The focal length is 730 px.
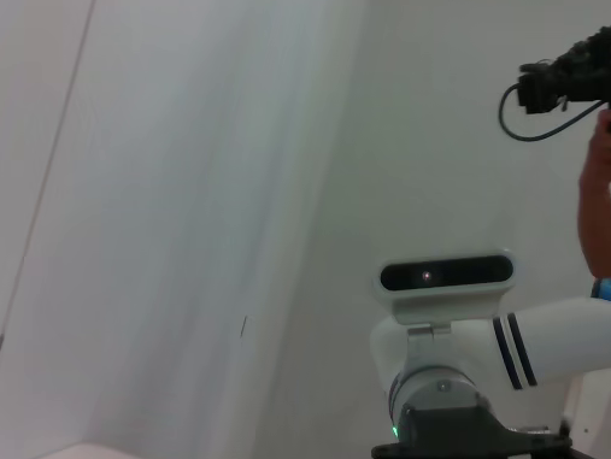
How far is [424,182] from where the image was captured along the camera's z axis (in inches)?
69.58

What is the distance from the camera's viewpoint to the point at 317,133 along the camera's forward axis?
63.76 inches

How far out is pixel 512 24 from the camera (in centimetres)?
176.8

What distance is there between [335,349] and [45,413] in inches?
40.64

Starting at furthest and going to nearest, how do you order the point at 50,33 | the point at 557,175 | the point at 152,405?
the point at 557,175
the point at 152,405
the point at 50,33

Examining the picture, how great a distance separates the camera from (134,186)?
2.826ft

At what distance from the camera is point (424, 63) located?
5.837 feet

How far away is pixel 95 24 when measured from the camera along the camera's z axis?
711 mm

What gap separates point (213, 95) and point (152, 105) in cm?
17.5

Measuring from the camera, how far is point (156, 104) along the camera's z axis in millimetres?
861

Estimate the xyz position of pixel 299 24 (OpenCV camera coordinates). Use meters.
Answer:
(-0.011, -0.365, 1.307)

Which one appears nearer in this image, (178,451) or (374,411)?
(178,451)

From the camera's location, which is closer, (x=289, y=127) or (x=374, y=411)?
(x=289, y=127)

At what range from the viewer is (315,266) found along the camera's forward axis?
1.780 metres

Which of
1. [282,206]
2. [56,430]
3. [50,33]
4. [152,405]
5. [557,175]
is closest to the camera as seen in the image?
[50,33]

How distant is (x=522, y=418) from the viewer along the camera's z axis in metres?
1.750

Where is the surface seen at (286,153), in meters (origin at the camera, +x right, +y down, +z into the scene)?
(-0.038, -0.149, 1.431)

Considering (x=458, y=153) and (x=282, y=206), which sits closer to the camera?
(x=282, y=206)

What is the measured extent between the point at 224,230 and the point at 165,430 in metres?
0.327

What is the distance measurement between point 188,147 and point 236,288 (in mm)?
419

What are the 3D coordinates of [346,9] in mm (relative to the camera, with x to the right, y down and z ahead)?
(90, -482, 1601)

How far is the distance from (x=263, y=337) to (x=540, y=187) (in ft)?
2.462

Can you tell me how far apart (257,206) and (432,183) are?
0.588 m
